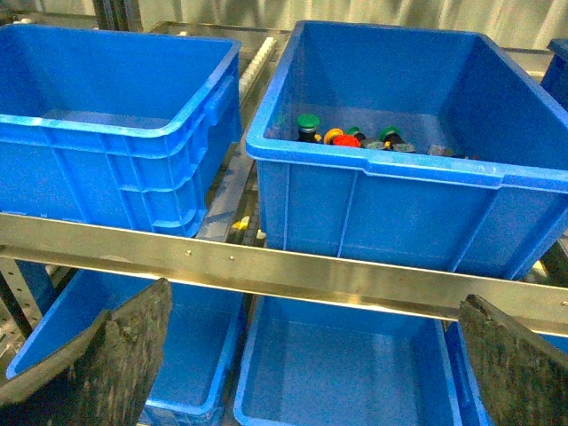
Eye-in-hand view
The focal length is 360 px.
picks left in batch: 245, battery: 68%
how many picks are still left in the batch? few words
245 picks left
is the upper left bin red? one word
No
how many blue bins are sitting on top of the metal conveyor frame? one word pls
Two
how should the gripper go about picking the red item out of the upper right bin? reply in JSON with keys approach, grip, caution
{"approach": "come in from above, clear of the bin walls", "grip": "gentle, closing around the red item only", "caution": "avoid snagging the other items next to it"}
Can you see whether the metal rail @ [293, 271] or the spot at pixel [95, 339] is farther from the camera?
The metal rail @ [293, 271]
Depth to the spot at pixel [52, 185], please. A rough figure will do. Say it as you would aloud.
Forty-three centimetres
